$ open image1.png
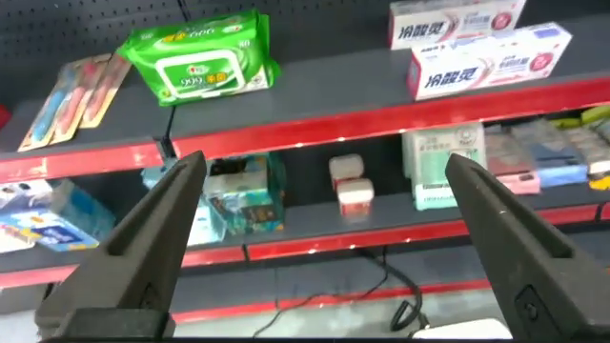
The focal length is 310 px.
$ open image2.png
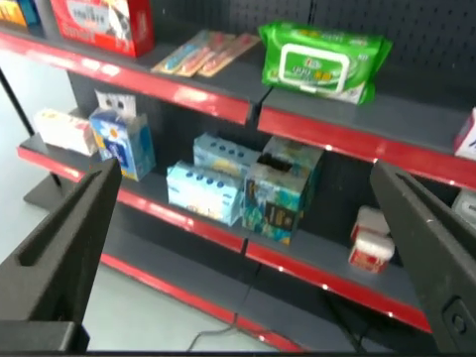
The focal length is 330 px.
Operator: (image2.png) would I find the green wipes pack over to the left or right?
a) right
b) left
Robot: a
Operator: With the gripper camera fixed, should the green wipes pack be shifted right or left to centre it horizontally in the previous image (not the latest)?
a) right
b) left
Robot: a
